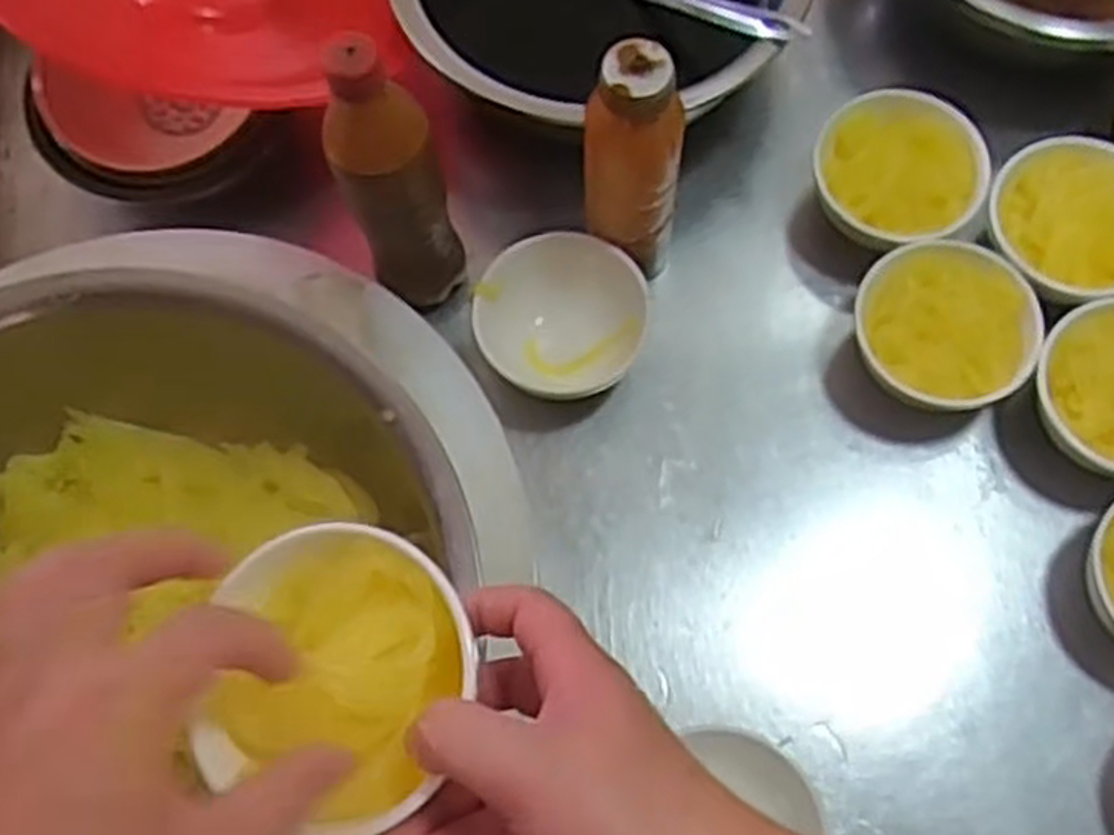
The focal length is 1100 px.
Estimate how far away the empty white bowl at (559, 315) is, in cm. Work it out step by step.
Edge pixels: (471, 315), (647, 315)
Physical span: about 11.3 cm
Span in the image = 647 - 471 = 176 px
Distance from the camera = focal length * physical span / span in the image = 1100 * 11.3 / 176 = 70.6 cm
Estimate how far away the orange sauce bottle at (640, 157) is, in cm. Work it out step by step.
Edge pixels: (646, 38), (622, 249)
Physical span: about 13.1 cm
Span in the image = sqrt((646 - 622)^2 + (249 - 38)^2) = 212 px
Distance from the camera = focal length * physical span / span in the image = 1100 * 13.1 / 212 = 68.0 cm
